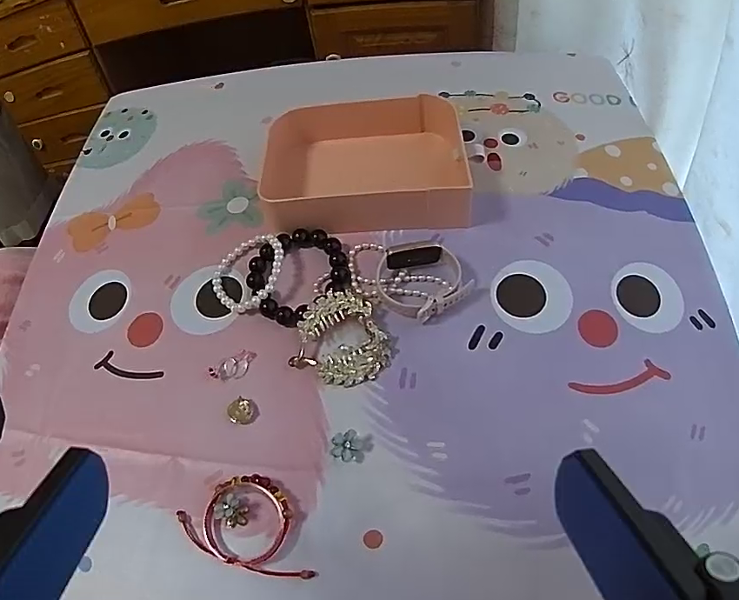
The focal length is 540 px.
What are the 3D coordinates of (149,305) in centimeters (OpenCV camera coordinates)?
(-19.0, 0.5, 43.4)

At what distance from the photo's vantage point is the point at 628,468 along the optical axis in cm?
32.2

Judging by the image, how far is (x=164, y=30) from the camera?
37.38 inches

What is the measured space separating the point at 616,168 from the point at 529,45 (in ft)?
0.935

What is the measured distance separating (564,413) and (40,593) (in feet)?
1.119

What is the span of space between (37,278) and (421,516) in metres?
0.430

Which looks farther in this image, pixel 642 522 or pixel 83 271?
pixel 83 271

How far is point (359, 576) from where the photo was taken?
0.997 ft

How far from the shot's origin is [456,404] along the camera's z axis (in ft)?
1.185

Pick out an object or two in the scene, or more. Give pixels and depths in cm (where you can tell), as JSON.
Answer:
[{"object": "white band", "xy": [422, 282]}, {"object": "empty peach box", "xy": [366, 173], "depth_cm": 49.0}, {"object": "black bead bracelet", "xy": [301, 277]}, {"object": "pearl bracelet", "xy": [249, 273]}, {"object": "red string bracelet", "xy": [249, 521]}]

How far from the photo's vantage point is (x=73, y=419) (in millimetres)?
378

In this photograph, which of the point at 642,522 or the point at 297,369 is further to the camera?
the point at 297,369

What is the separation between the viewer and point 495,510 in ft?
1.045

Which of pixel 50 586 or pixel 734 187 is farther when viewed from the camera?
pixel 734 187

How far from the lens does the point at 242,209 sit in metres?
0.483

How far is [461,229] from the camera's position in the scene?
445mm

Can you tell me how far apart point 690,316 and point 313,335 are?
0.304 meters

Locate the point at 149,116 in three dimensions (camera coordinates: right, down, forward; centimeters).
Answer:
(-27.2, -23.0, 59.3)
